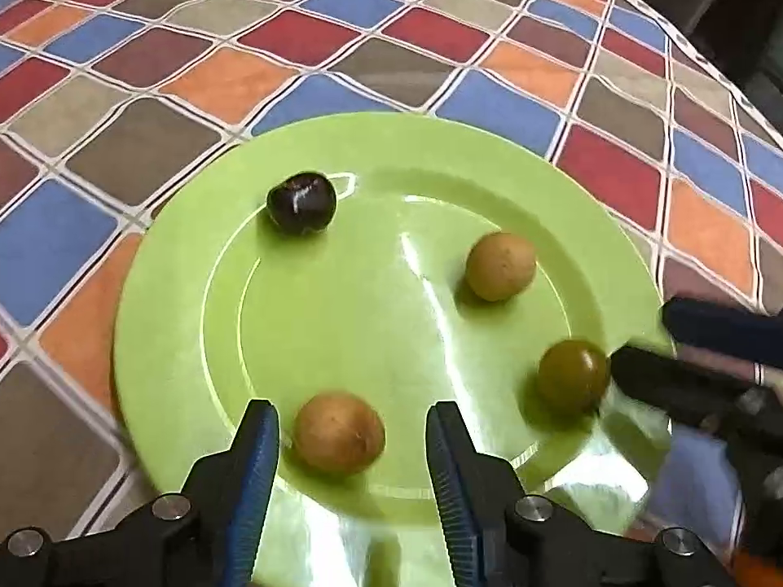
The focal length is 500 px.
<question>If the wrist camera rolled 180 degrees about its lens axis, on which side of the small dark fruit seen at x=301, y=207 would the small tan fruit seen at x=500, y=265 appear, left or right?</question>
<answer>left</answer>
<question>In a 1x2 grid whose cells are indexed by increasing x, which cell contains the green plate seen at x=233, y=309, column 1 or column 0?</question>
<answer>column 0</answer>
